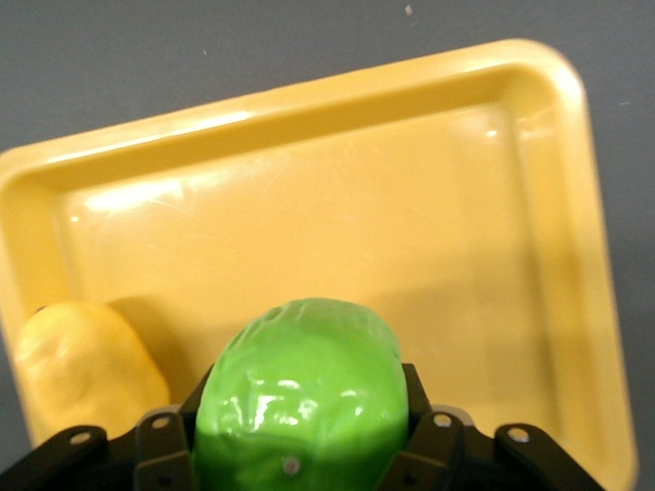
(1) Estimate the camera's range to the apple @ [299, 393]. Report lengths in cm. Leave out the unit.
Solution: 10.7
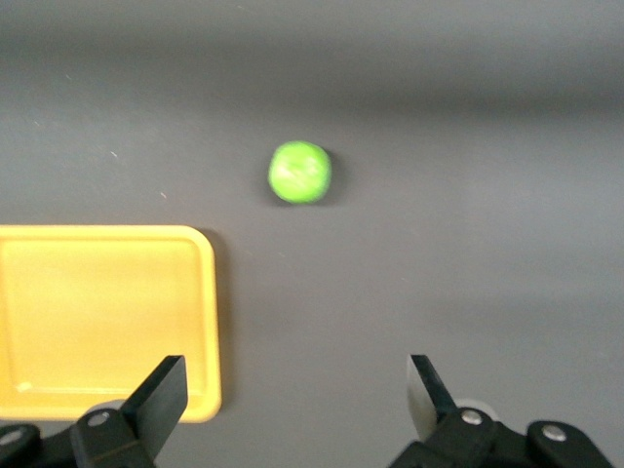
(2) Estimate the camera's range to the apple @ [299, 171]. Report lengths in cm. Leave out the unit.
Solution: 41.5
